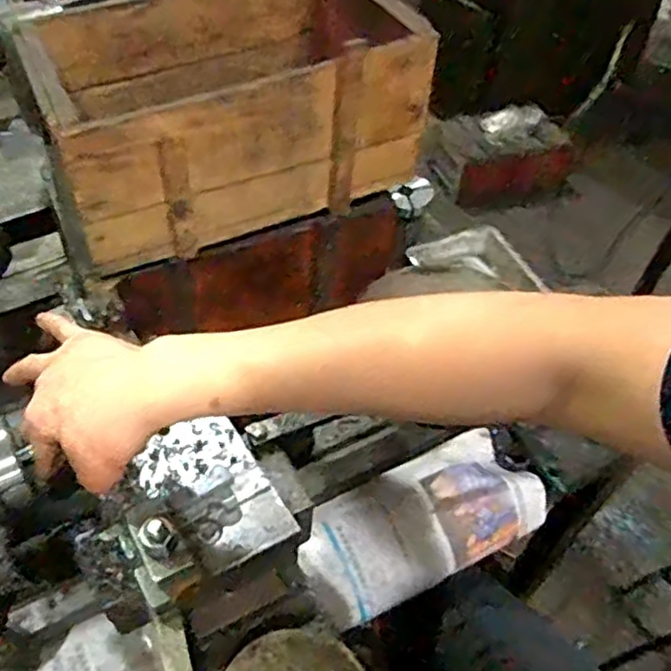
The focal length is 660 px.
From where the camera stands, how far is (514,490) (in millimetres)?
694

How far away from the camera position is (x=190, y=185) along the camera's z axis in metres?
0.610

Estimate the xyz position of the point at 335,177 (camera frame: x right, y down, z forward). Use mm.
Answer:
(-3, -159, 701)

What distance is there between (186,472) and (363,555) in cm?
23.2

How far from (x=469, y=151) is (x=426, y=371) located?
81.99 inches

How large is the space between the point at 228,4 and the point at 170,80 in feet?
0.330

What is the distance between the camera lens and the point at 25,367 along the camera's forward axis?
0.421 m

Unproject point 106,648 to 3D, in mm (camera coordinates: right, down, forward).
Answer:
(-199, 274, 537)

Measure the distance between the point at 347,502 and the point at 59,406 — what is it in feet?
1.096

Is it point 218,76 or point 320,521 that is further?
point 218,76

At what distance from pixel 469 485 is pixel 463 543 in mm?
58

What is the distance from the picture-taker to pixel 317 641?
1.373 feet

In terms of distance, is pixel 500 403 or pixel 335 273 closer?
pixel 500 403

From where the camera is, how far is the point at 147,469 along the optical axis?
1.526ft

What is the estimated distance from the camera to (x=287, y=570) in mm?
474

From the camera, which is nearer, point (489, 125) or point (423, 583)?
point (423, 583)

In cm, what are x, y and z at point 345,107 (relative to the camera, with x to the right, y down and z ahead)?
(0.7, -21.1, 65.1)

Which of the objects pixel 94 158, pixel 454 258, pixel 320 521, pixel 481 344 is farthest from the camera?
pixel 454 258

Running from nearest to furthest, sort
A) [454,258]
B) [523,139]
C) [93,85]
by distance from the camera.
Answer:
1. [93,85]
2. [454,258]
3. [523,139]

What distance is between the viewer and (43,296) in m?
0.877

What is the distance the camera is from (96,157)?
55.0 centimetres

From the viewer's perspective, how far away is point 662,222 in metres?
2.346

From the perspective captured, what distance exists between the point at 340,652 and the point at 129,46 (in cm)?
65.4
